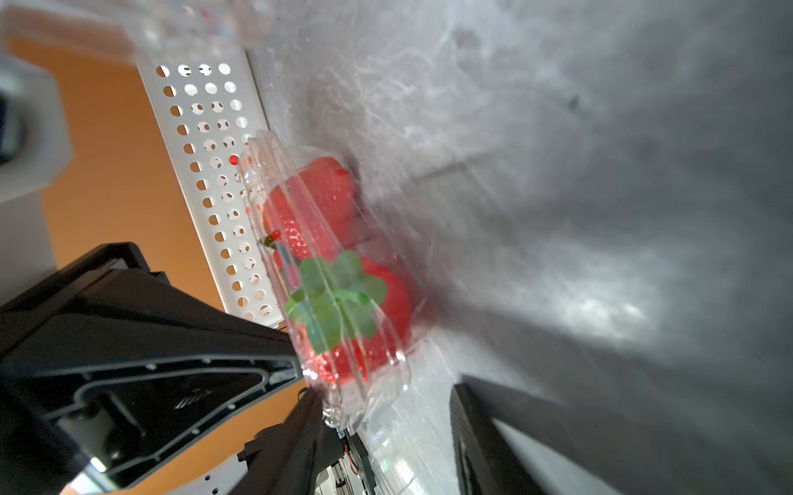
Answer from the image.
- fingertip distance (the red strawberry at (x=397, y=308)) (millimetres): 31
